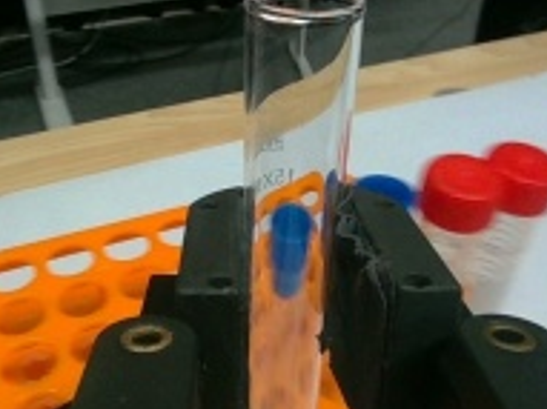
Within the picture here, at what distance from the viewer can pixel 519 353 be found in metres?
0.068

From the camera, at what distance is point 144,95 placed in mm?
1753

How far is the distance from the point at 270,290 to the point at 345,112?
0.089 feet

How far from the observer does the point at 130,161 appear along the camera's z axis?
406 mm

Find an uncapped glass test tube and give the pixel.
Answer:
(293, 207)

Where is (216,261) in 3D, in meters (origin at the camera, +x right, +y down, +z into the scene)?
(-0.007, 0.007, 0.079)

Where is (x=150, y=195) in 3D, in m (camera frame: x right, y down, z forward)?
(-0.070, -0.005, 0.349)

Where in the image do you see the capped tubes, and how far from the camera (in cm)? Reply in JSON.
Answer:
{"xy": [485, 213], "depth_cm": 15.9}

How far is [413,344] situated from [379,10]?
2.391m

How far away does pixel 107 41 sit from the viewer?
6.652ft

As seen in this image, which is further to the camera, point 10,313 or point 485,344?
point 10,313

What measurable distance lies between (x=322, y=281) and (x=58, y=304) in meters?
0.156

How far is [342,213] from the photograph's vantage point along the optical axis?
0.088 m

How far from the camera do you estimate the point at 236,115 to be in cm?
46.5

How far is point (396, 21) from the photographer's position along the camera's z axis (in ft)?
7.354

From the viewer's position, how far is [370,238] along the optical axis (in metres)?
0.083

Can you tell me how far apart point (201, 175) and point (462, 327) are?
0.304 metres

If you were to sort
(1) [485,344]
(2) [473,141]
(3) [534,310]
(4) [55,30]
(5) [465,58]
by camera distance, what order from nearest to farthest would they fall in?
(1) [485,344] < (3) [534,310] < (2) [473,141] < (5) [465,58] < (4) [55,30]

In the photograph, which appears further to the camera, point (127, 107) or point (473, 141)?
point (127, 107)
